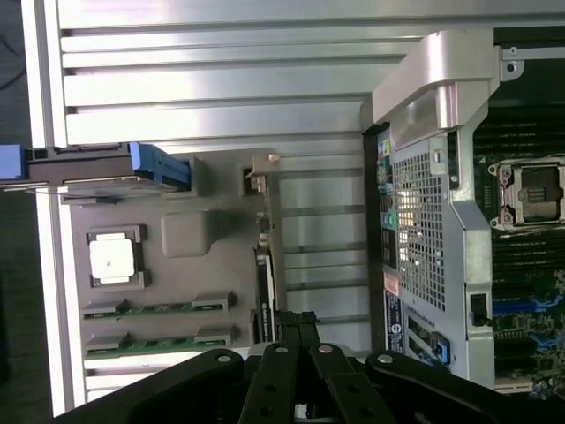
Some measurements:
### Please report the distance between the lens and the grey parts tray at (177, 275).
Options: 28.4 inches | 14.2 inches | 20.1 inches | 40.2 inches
14.2 inches

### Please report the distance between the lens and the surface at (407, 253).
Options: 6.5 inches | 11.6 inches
11.6 inches

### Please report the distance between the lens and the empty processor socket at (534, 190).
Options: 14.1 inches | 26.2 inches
14.1 inches

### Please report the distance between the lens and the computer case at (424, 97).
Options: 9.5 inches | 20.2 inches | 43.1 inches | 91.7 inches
9.5 inches

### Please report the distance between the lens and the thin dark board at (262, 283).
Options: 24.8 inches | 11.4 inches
11.4 inches

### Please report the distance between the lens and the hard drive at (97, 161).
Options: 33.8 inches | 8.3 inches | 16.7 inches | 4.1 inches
8.3 inches

